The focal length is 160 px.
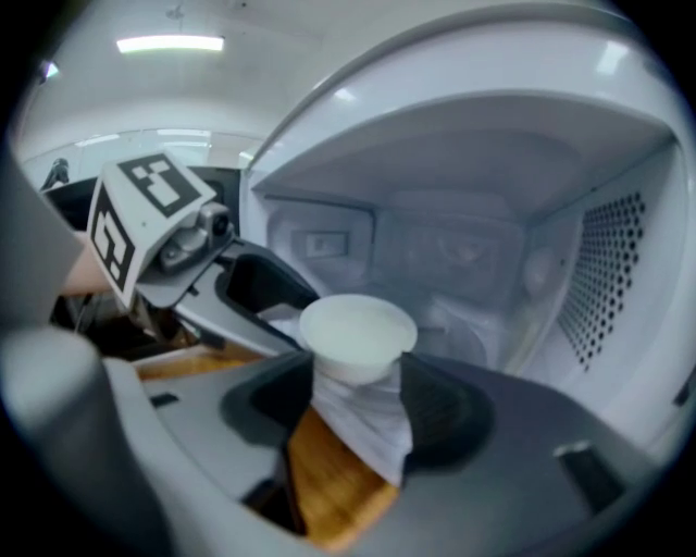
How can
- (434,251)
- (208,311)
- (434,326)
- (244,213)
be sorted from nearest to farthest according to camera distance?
1. (208,311)
2. (244,213)
3. (434,326)
4. (434,251)

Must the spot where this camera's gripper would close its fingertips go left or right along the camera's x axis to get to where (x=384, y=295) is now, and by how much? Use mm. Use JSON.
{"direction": "right", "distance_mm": 69}

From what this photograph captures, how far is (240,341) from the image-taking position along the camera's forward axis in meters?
0.084

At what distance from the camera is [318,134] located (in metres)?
0.066

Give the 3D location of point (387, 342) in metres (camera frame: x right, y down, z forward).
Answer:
(0.024, 0.046, 0.104)

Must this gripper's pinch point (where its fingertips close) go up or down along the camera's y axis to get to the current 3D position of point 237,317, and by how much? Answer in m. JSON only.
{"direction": "up", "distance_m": 0.025}

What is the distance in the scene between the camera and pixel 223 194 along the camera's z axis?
157mm

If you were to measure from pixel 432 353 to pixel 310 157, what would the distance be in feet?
0.717

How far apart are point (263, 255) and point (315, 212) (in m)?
0.139

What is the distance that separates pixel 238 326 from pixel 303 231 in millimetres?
209

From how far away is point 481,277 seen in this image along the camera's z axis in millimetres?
230

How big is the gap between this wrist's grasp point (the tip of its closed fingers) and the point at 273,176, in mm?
151

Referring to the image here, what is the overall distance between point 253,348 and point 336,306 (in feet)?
0.221

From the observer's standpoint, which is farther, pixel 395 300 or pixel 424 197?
pixel 395 300

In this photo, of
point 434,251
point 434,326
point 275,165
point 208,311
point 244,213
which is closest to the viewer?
point 208,311

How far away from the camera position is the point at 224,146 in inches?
75.86

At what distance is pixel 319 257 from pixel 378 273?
0.148 meters

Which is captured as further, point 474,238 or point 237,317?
point 474,238

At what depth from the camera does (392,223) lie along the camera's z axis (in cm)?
33.2

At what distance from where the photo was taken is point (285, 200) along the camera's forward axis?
8.06 inches

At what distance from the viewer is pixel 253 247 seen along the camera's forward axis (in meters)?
0.152

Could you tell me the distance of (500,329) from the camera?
0.593 ft

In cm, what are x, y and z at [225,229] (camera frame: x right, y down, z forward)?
(-10.8, -3.9, 11.7)

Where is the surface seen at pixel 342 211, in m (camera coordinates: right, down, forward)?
(-0.019, -0.116, 0.291)

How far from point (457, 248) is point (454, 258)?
1.8 cm

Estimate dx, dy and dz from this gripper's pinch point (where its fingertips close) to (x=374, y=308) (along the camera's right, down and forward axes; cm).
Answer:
(2.5, -2.6, 2.1)
